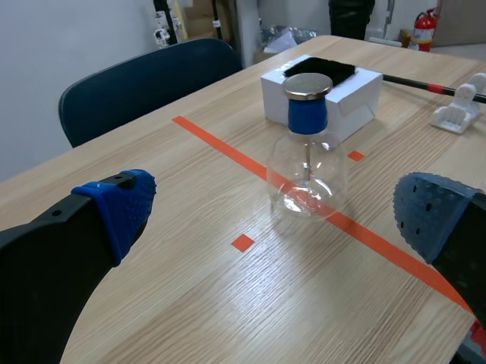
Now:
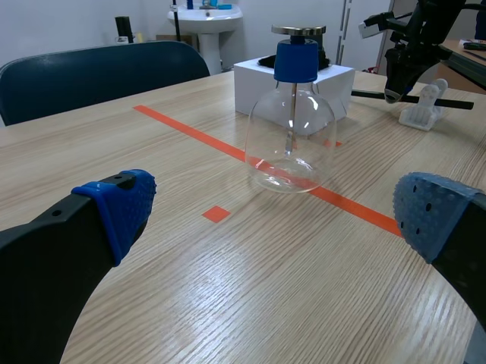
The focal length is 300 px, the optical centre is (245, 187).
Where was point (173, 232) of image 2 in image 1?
[208, 261]
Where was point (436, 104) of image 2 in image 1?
[474, 100]
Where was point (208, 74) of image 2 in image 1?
[241, 68]
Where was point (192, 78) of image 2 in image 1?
[226, 75]
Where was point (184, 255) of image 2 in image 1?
[217, 284]
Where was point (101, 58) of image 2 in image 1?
[141, 70]
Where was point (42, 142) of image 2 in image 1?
[101, 166]
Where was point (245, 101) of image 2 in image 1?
[273, 110]
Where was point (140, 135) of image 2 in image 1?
[179, 154]
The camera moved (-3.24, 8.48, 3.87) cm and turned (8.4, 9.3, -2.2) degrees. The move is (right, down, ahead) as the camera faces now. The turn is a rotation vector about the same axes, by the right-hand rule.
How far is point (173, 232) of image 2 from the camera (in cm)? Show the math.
In image 1: (208, 261)
Lens distortion: small
Corrected for the turn = (208, 261) rotated by (-8.4, -9.3, 2.2) degrees = (150, 311)
Disparity in y = 311 − 232 = 79 px
Pixels from centre = 311 − 187 = 124 px
Depth = (focal length × move down − pixels from centre × move ahead) / disparity = (300 × 8.48 − 124 × 3.87) / 79 = (2544 − 479.88) / 79 = 2064.12 / 79 = 26.1 cm
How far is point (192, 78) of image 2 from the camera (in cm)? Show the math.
In image 1: (226, 75)
Lens distortion: small
Corrected for the turn = (226, 75) rotated by (-8.4, -9.3, 2.2) degrees = (181, 119)
Disparity in y = 119 − 78 = 41 px
Pixels from centre = 119 − 187 = -68 px
Depth = (focal length × move down − pixels from centre × move ahead) / disparity = (300 × 8.48 − (-68) × 3.87) / 41 = (2544 − (-263.16)) / 41 = 2807.16 / 41 = 68.5 cm
